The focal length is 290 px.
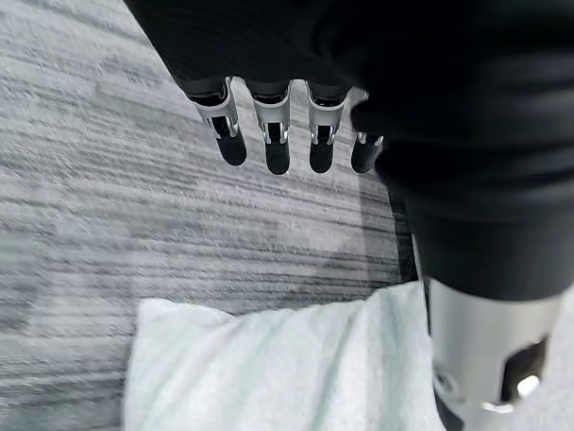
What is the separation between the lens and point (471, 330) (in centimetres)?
5.8

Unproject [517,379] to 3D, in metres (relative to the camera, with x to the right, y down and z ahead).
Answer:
(0.048, 0.034, 0.058)

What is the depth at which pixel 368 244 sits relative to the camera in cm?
49.4

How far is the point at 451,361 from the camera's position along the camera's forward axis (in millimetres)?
64

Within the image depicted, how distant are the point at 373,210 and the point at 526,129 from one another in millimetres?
498

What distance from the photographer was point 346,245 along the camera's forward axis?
1.545 feet

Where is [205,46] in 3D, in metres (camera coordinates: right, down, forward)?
(-0.021, -0.043, 0.079)

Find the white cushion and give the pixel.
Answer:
(270, 370)

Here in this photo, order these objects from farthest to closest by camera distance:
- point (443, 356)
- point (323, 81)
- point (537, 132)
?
point (323, 81)
point (443, 356)
point (537, 132)

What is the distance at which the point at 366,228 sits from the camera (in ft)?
1.65

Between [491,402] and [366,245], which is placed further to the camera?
[366,245]

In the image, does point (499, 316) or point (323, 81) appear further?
point (323, 81)

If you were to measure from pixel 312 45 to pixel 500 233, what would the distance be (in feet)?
0.17

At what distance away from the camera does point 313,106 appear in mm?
159

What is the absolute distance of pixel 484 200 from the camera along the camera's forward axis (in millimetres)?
47

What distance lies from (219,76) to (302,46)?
37mm

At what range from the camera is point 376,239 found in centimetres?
50.7

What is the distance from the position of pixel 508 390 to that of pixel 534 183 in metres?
0.05
